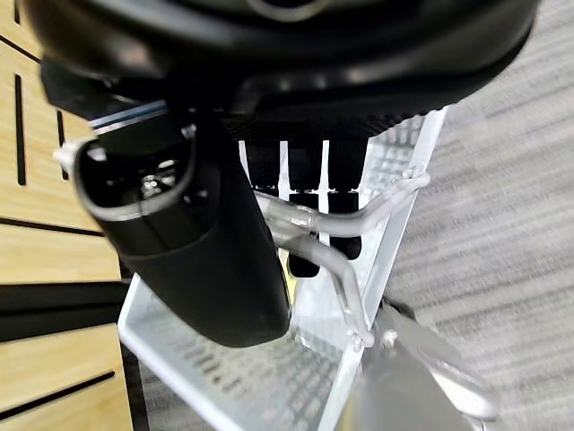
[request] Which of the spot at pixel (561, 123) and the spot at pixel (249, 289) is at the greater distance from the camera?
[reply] spot at pixel (561, 123)
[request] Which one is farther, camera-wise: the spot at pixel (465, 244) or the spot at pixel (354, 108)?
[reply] spot at pixel (465, 244)
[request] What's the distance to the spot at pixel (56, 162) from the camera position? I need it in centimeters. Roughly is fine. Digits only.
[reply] 64
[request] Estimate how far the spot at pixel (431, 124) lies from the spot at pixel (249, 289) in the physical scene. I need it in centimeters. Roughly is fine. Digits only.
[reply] 24
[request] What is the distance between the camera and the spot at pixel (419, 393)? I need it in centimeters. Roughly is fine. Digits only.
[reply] 23
